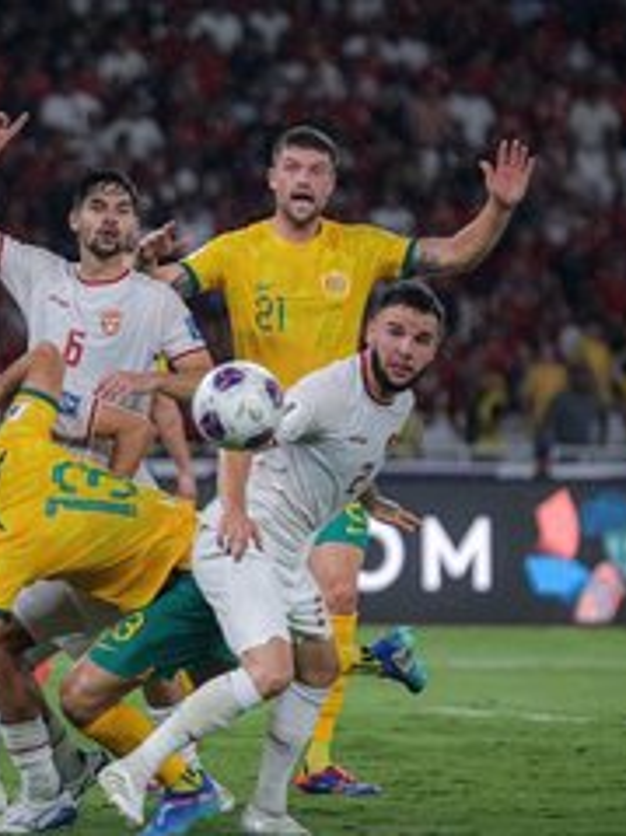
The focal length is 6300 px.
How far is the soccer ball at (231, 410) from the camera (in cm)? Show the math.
Edge pixels: (189, 406), (284, 406)
Physical span ≈ 23.1 cm
Span in pixels = 284 − 189 = 95 px
Depth = focal length × physical span / span in pixels = 6300 × 23.1 / 95 = 1531.9 cm
